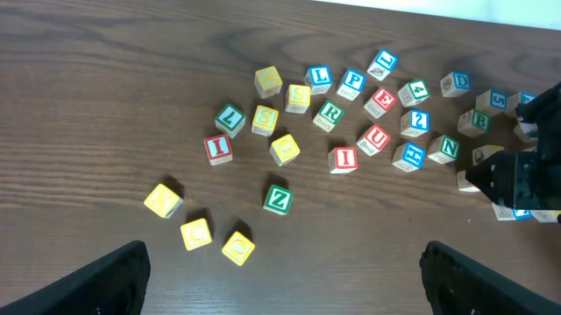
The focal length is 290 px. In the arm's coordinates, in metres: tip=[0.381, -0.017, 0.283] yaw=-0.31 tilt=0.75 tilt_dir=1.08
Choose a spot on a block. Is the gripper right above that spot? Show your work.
Block: at (238, 248)
Spot straight below the gripper: (243, 244)
Gap right in the picture ≈ -0.005 m
Gap up in the picture ≈ -0.004 m
Picture right, in the arm's axes = (cos(yaw), sin(yaw)) = (cos(-0.31), sin(-0.31)) = (0.952, -0.305)
Picture up, in the arm's axes = (-sin(yaw), cos(yaw)) = (0.305, 0.952)
Move = gap right × picture right + gap up × picture up = -0.005 × (0.952, -0.305) + (-0.004) × (0.305, 0.952) = (-0.006, -0.002) m
Target = tip + move = (0.381, -0.017) + (-0.006, -0.002) = (0.375, -0.019) m
Distance to move = √((-0.006)² + (-0.002)²) = 0.006 m
Lined up (within 0.02 m)? 0.006 < 0.02, so yes
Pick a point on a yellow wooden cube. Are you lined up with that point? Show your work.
Yellow wooden cube: at (195, 232)
Spot straight below the gripper: (243, 244)
Gap right in the picture ≈ -0.057 m
Gap up in the picture ≈ 0.013 m
Picture right, in the arm's axes = (cos(yaw), sin(yaw)) = (cos(-0.31), sin(-0.31)) = (0.952, -0.305)
Picture up, in the arm's axes = (-sin(yaw), cos(yaw)) = (0.305, 0.952)
Move = gap right × picture right + gap up × picture up = -0.057 × (0.952, -0.305) + 0.013 × (0.305, 0.952) = (-0.050, 0.030) m
Target = tip + move = (0.381, -0.017) + (-0.050, 0.030) = (0.331, 0.013) m
Distance to move = √((-0.050)² + 0.030²) = 0.058 m
Lined up (within 0.02 m)? 0.058 ≥ 0.02, so no
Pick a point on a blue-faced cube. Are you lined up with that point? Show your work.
Blue-faced cube: at (318, 80)
Spot straight below the gripper: (243, 244)
Gap right in the picture ≈ 0.096 m
Gap up in the picture ≈ 0.229 m
Picture right, in the arm's axes = (cos(yaw), sin(yaw)) = (cos(-0.31), sin(-0.31)) = (0.952, -0.305)
Picture up, in the arm's axes = (-sin(yaw), cos(yaw)) = (0.305, 0.952)
Move = gap right × picture right + gap up × picture up = 0.096 × (0.952, -0.305) + 0.229 × (0.305, 0.952) = (0.161, 0.189) m
Target = tip + move = (0.381, -0.017) + (0.161, 0.189) = (0.542, 0.172) m
Distance to move = √(0.161² + 0.189²) = 0.248 m
Lined up (within 0.02 m)? 0.248 ≥ 0.02, so no
